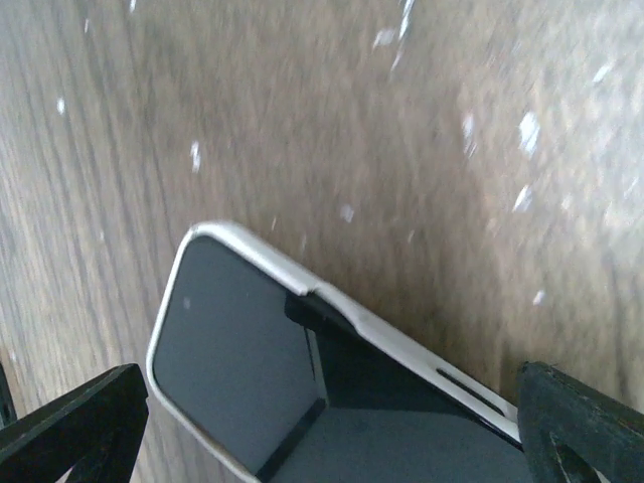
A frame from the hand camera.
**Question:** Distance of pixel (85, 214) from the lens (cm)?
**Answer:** 17.0 cm.

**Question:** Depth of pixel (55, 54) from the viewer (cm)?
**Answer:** 16.2 cm.

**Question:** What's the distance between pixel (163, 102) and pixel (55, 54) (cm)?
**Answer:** 6.5 cm.

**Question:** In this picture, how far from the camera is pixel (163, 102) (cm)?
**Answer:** 14.1 cm.

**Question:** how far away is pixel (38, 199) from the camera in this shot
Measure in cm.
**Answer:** 18.4 cm.

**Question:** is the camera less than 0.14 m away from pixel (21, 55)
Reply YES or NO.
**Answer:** NO.

